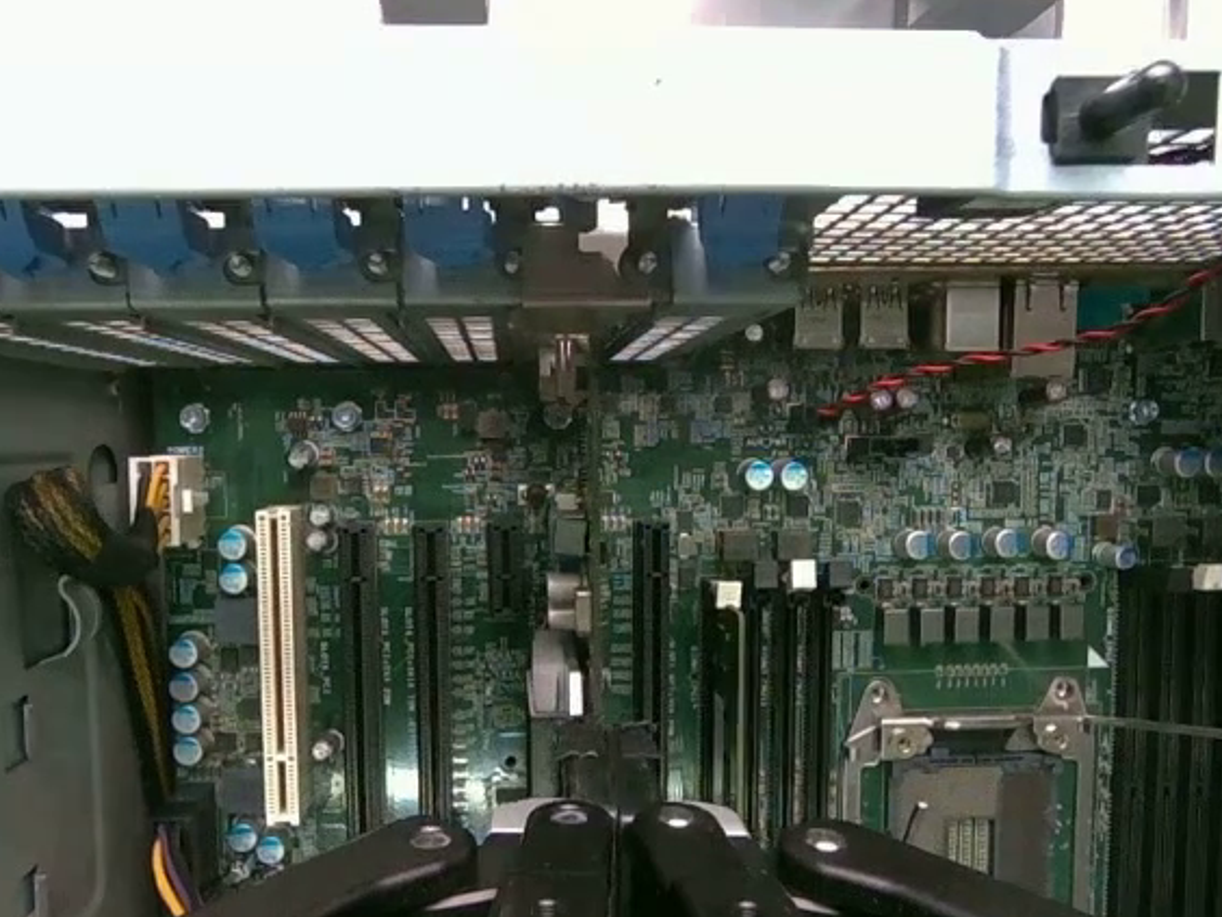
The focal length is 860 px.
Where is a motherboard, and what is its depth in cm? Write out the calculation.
Location: (852, 612)
Edge pixels: (168, 592), (1125, 621)
Size in pixels = √((1125 − 168)² + (621 − 592)²) = 957 px
True size ≈ 27.7 cm
Depth = focal length × true size / size in pixels = 860 × 27.7 / 957 = 24.9 cm
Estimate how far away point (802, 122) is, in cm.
8.9
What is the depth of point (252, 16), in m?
0.243
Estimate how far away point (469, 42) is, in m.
0.087
